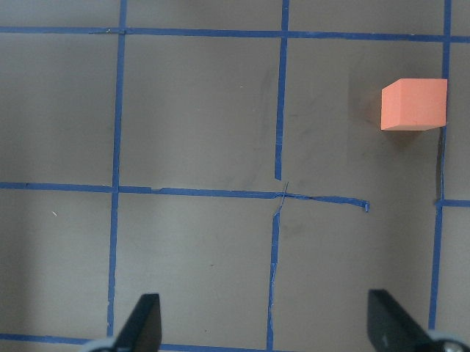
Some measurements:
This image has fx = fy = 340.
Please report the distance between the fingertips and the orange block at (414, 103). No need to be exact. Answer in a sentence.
The distance separating the orange block at (414, 103) from the fingertips is 39 cm.
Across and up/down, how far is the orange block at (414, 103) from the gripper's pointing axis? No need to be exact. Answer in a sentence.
The alignment correction needed for the orange block at (414, 103) in gripper coordinates is 22 cm right and 12 cm up.
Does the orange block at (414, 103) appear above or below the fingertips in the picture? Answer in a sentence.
In the picture, the orange block at (414, 103) is above the fingertips.
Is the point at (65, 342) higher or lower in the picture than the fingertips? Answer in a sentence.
In the picture, the point at (65, 342) appears lower than the fingertips.
